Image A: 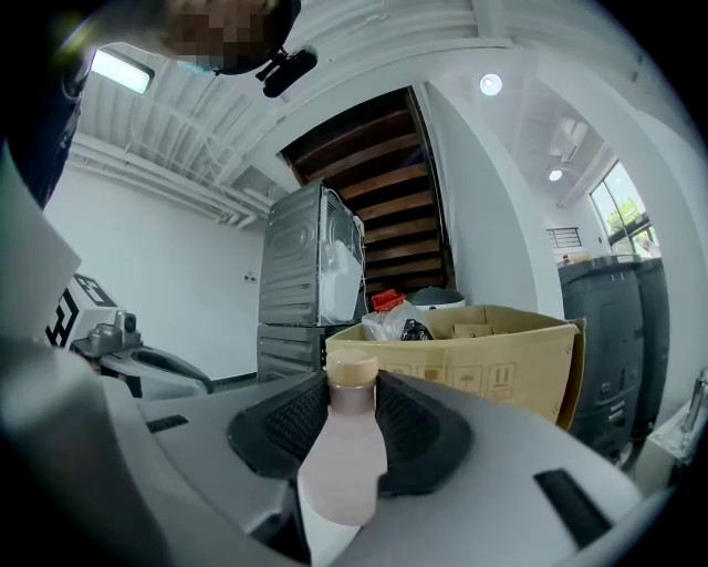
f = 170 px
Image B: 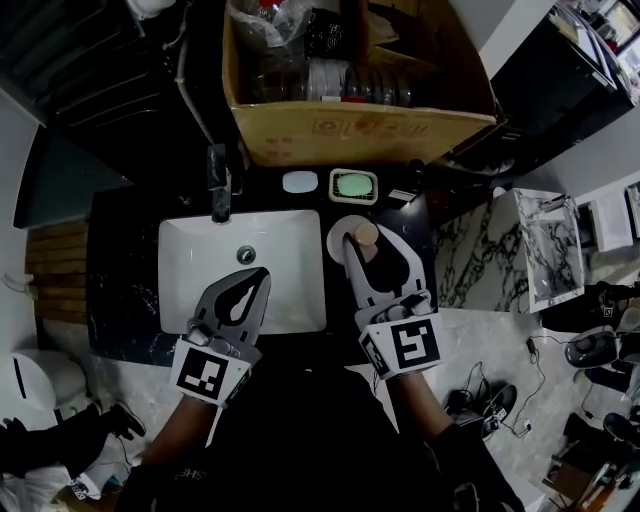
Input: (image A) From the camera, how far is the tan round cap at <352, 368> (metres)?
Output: 0.096
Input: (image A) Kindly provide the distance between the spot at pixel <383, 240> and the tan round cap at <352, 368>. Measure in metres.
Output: 1.975
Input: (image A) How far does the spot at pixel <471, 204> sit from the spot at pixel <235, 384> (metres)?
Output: 3.097
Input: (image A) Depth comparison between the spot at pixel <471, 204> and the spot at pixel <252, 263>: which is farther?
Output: spot at pixel <252, 263>
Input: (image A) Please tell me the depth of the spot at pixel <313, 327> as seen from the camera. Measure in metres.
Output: 0.734
